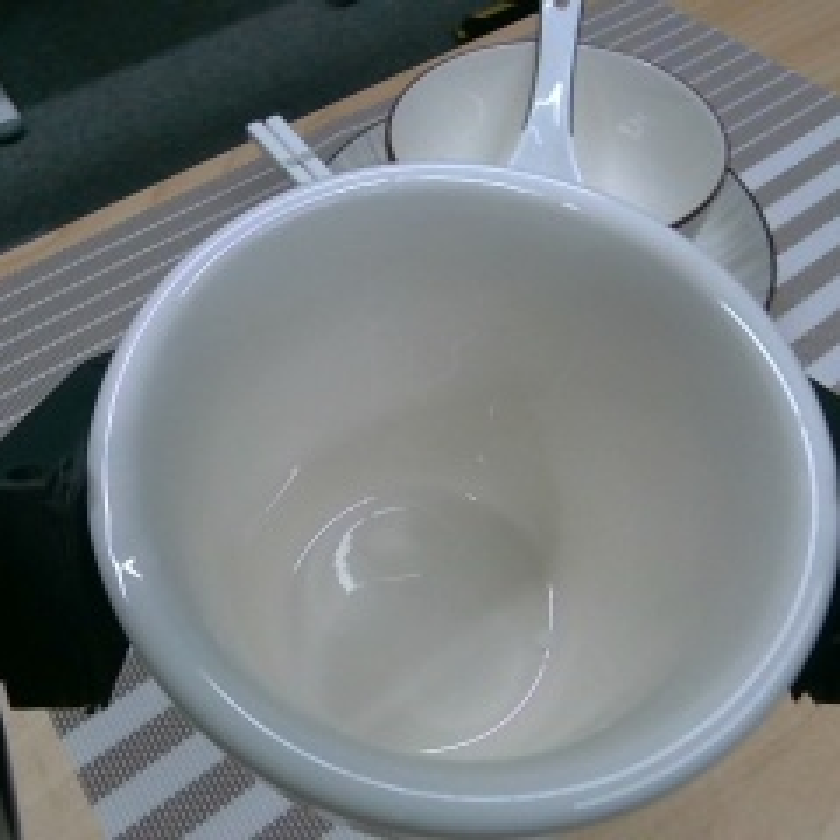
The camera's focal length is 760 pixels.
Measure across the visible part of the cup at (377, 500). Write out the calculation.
True size ≈ 7.4 cm
Endpoints: (92, 500), (838, 500)
Size in pixels = 838 - 92 = 746 px
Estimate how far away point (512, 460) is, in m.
0.11
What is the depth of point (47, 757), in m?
0.23
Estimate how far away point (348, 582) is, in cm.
10.8
